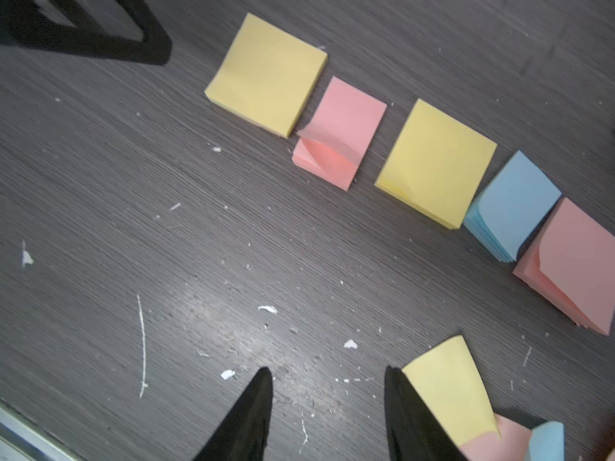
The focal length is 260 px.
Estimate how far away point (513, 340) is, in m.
0.222
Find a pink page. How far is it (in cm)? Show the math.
Location: (335, 140)
Endpoints: (316, 174), (359, 90)
Apparent span = √((359 - 316)² + (174 - 90)²) = 94 px
Actual span ≈ 7.9 cm
Depth = focal length × actual span / apparent span = 260 × 7.9 / 94 = 21.9 cm
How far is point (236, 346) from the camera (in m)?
0.216
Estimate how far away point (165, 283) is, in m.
0.216
